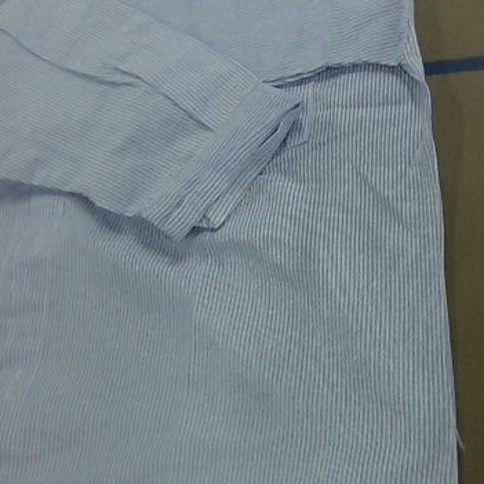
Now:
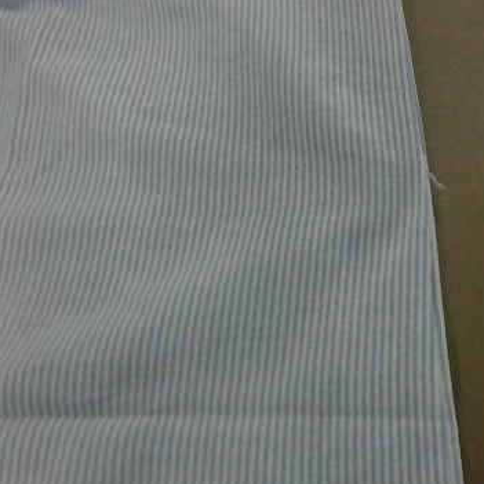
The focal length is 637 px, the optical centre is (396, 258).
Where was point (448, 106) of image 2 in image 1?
[471, 369]
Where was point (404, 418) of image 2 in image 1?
out of view
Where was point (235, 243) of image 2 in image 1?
[326, 469]
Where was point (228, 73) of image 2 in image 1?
[322, 332]
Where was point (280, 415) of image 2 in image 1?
out of view
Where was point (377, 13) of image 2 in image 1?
[425, 283]
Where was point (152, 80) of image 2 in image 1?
[272, 333]
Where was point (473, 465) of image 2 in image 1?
out of view
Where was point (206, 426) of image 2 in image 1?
out of view
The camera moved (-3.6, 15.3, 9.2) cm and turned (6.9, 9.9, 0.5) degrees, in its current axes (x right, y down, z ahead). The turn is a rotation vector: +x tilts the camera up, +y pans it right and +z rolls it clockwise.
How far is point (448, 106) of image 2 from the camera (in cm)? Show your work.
In image 1: (471, 369)
Lens distortion: small
Without the rotation = (471, 369) rotated by (-6.9, -9.9, -0.5) degrees = (362, 449)
Parallax in y = 449 - 106 = 343 px
Pixels from centre = 449 - 258 = 191 px
Depth = (focal length * move down - pixels from centre * move ahead) / parallax = (637 * 15.3 - 191 * 9.2) / 343 = (9746.1 - 1757.2) / 343 = 7988.9 / 343 = 23.3 cm
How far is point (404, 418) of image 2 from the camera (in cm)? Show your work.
In image 1: out of view, so can't triangulate
Depth: about 18.3 cm
